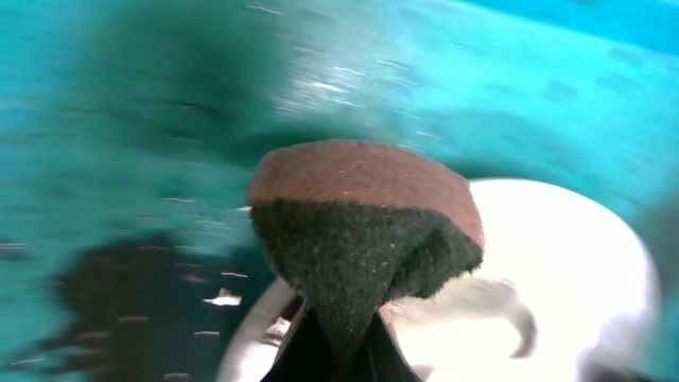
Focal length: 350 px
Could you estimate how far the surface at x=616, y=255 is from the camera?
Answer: about 159 millimetres
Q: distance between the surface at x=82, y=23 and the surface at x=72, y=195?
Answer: about 51 millimetres
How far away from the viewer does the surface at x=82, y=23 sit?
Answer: about 92 millimetres
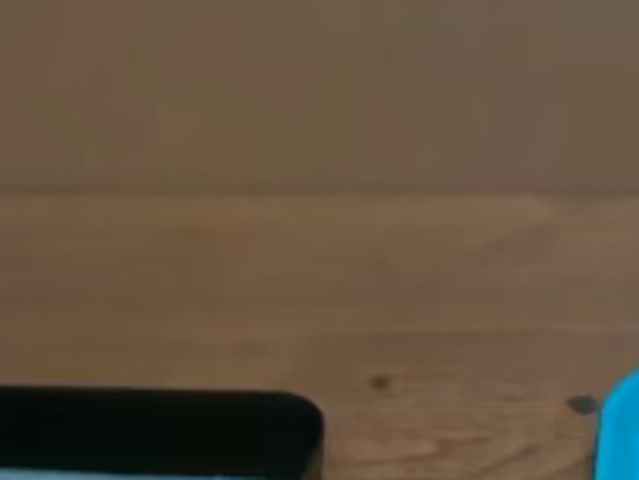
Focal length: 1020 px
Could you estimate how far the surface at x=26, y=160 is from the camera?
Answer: about 702 millimetres
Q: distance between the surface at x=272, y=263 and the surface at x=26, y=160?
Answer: about 218 millimetres
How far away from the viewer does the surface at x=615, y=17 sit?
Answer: about 558 millimetres
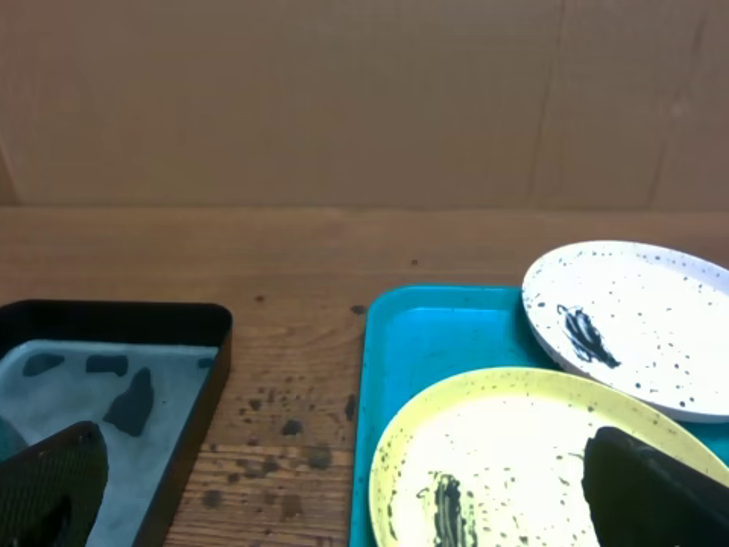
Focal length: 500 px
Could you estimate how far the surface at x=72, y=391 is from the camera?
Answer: about 325 millimetres
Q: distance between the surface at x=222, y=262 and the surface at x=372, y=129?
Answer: about 232 millimetres
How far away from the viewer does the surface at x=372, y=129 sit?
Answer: about 574 millimetres
